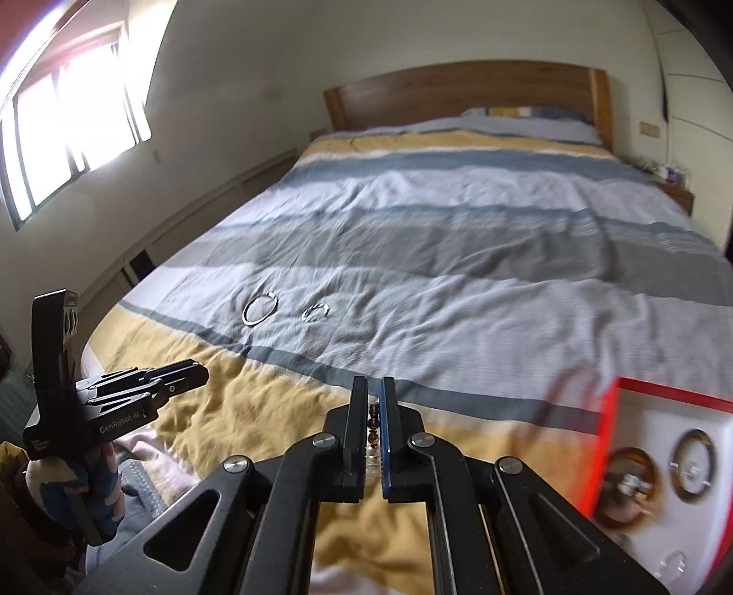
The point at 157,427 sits 28.4cm from the camera.
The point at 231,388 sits 32.4cm from the camera.
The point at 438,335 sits 31.8cm from the camera.
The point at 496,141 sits 100.6cm from the camera.
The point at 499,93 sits 112.8cm from the camera.
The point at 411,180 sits 77.3cm from the camera.
